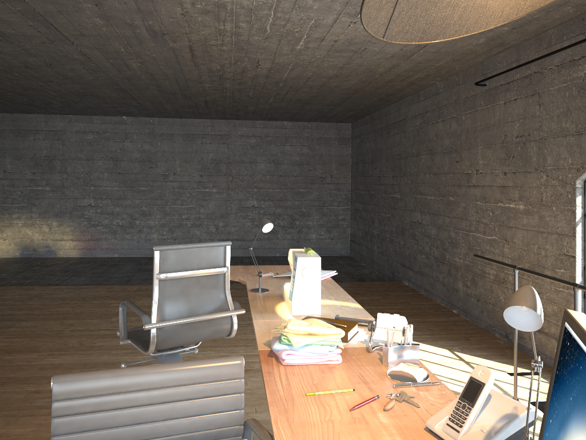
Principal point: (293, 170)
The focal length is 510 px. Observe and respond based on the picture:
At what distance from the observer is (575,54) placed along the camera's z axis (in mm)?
3518

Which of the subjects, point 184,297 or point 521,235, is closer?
point 184,297

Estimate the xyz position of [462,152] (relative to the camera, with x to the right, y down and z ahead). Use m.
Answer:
(1.75, -0.19, 5.20)

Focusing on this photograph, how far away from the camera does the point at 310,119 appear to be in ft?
30.8

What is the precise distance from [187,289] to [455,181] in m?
3.57

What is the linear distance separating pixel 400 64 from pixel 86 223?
6.78 m

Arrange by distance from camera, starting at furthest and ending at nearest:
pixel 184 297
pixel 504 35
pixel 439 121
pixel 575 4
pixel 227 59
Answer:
pixel 439 121 → pixel 227 59 → pixel 504 35 → pixel 575 4 → pixel 184 297

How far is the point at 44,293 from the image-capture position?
5.95 m

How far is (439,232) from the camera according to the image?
574 centimetres

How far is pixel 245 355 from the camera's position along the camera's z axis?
3.90 meters

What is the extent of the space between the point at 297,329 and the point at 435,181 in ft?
14.7

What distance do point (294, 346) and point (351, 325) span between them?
1.36 ft

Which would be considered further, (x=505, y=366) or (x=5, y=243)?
(x=5, y=243)

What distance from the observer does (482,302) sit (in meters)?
4.75

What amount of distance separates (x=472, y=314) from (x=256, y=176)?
18.1 feet

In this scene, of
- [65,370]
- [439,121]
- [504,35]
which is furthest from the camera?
[439,121]

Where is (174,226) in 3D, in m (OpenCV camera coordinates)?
(-2.23, 1.04, 9.47)

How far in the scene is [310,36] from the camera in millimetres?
4060

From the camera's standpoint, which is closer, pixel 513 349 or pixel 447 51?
pixel 513 349

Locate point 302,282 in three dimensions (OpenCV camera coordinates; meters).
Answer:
(0.04, 0.51, 2.31)

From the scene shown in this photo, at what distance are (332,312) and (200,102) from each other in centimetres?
566

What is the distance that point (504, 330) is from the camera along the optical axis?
4.36m

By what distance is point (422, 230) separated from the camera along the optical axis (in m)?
6.25
